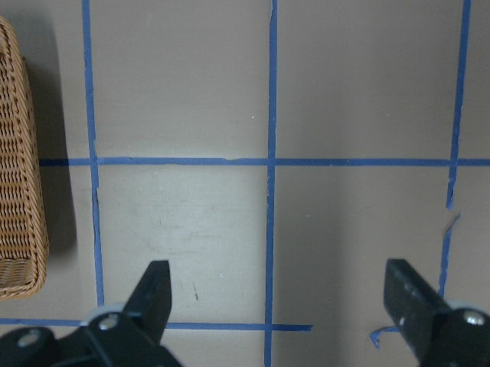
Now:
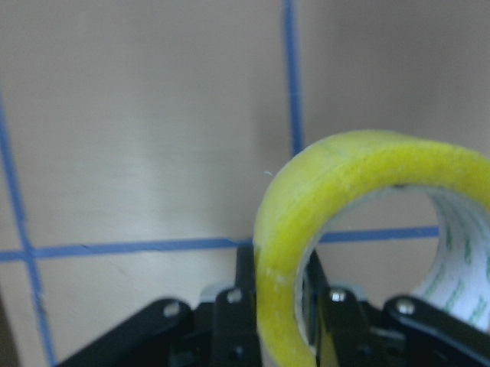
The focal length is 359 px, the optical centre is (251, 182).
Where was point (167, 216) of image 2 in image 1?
[143, 141]
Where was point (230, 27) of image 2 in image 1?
[191, 17]
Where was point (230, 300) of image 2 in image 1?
on the gripper
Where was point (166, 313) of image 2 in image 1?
on the gripper
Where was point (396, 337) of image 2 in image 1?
on the gripper
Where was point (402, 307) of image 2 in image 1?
on the gripper
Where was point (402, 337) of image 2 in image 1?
on the gripper
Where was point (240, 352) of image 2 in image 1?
on the gripper
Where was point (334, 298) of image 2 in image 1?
on the gripper
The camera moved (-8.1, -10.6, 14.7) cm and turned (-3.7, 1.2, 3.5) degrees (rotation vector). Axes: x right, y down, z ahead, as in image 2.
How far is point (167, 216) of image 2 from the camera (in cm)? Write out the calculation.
In image 1: (143, 141)
Lens distortion: small
Without the rotation = (143, 141) rotated by (3.7, -1.2, -3.5) degrees = (131, 124)
Disparity in y = 124 - 216 = -92 px
Pixels from centre = 124 - 182 = -58 px
Depth = (focal length * move down - pixels from centre * move ahead) / disparity = (359 * (-10.6) - (-58) * 14.7) / (-92) = (-3805.4 - (-852.6)) / (-92) = -2952.8 / (-92) = 32.1 cm
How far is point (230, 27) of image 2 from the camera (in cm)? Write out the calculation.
In image 1: (191, 17)
Lens distortion: small
Without the rotation = (191, 17) rotated by (3.7, -1.2, -3.5) degrees = (170, -8)
Disparity in x = 170 - 230 = -60 px
Pixels from centre = 170 - 251 = -81 px
Depth = (focal length * move right - pixels from centre * move ahead) / disparity = (359 * (-8.1) - (-81) * 14.7) / (-60) = (-2907.9 - (-1190.7)) / (-60) = -1717.2 / (-60) = 28.6 cm
